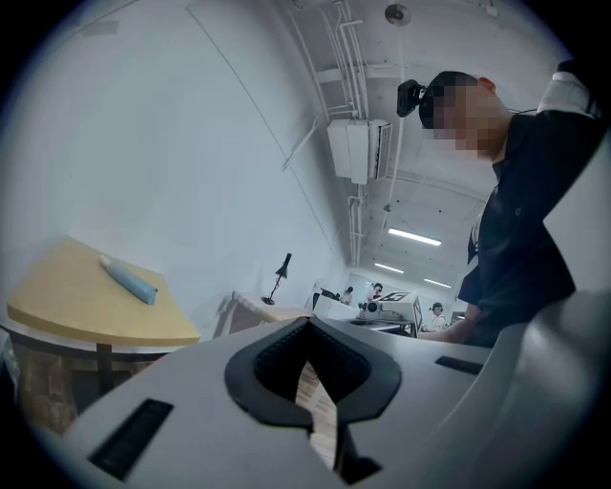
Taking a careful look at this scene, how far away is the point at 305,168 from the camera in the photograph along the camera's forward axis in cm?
177.4

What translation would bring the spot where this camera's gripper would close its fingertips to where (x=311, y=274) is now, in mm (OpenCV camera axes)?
(117, 564, 2828)

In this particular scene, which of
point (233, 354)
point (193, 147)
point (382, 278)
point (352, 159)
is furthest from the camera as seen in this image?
point (382, 278)

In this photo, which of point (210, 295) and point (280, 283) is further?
point (280, 283)

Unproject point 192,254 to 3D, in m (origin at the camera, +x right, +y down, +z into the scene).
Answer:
(-0.782, 0.067, 0.845)

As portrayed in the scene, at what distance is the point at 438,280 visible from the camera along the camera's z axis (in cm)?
505.0

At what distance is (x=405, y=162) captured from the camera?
2.052 m

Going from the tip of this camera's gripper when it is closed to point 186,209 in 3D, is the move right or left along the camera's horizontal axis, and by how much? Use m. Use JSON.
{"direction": "left", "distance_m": 0.759}

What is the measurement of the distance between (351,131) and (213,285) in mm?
2210

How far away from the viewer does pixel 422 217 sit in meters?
3.191

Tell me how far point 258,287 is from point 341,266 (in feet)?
14.046

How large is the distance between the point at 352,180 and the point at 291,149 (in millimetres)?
1235

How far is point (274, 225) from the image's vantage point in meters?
1.557

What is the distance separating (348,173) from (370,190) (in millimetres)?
1548

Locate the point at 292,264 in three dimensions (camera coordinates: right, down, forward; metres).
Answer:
(-0.194, 0.287, 2.118)

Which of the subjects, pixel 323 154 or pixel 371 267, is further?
pixel 371 267

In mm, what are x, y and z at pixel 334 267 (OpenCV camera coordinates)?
(923, 737, 4504)

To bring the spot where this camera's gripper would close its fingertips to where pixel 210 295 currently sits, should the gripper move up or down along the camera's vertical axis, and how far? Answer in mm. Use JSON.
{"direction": "down", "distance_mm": 367}

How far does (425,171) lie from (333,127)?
6.081 feet

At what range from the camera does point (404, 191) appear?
2.792 m

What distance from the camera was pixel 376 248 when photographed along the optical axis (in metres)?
6.075

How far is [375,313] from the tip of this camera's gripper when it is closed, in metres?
0.167

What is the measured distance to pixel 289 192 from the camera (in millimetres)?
1631

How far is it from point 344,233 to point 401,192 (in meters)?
2.076

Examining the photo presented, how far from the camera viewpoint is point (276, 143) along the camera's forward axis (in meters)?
1.220

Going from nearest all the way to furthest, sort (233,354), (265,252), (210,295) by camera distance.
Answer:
(233,354), (210,295), (265,252)

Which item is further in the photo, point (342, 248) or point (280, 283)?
point (342, 248)
